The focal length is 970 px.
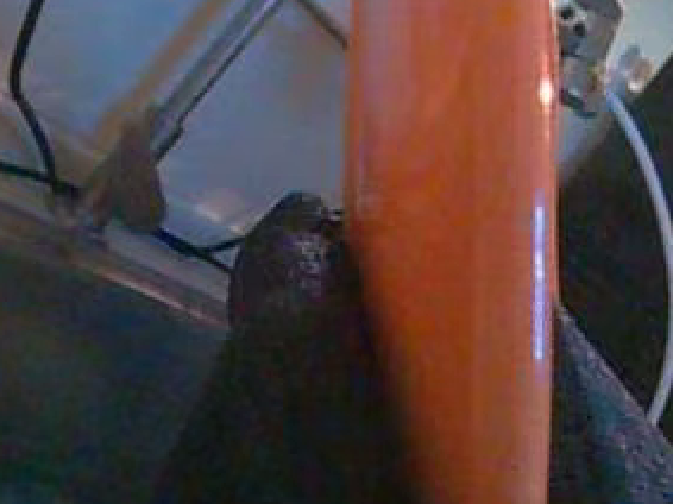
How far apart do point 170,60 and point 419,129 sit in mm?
558

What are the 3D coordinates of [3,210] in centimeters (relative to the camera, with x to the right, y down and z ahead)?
(-18.1, -2.1, 50.7)

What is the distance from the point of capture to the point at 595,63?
461 mm

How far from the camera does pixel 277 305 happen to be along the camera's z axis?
7.2cm

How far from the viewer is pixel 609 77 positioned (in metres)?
0.490

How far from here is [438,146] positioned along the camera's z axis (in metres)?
0.066

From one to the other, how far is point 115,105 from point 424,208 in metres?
0.562

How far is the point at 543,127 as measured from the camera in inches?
2.47

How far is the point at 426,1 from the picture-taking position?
7.1cm

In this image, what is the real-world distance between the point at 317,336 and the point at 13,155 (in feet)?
1.736

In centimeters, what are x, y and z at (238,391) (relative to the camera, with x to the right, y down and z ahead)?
(-0.7, 1.0, 6.6)

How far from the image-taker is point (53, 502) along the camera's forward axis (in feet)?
1.967

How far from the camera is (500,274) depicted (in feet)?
0.201

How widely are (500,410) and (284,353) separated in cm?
1.6

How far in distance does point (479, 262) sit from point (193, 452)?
0.023m

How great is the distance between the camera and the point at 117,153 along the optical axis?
53.0 centimetres

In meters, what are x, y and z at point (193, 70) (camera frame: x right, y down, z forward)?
(-0.086, -0.107, 0.564)

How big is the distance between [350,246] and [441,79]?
19 mm
